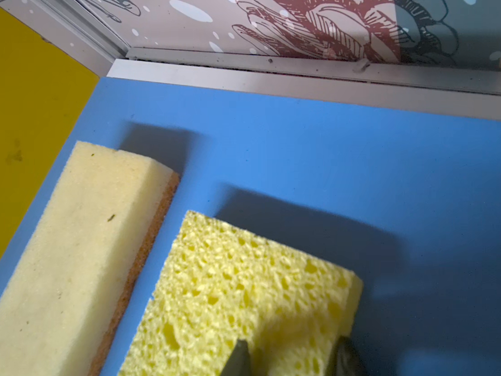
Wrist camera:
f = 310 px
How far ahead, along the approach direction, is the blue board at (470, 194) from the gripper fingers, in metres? about 0.023 metres
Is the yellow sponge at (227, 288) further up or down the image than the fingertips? up
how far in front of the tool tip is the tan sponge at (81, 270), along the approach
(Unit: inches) about 1.8 inches
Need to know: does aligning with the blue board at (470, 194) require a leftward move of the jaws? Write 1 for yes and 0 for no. 0
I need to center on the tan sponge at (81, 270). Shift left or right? left
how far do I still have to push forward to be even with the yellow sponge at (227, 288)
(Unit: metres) about 0.016 metres
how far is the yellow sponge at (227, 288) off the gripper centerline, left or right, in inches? left 0.8 inches
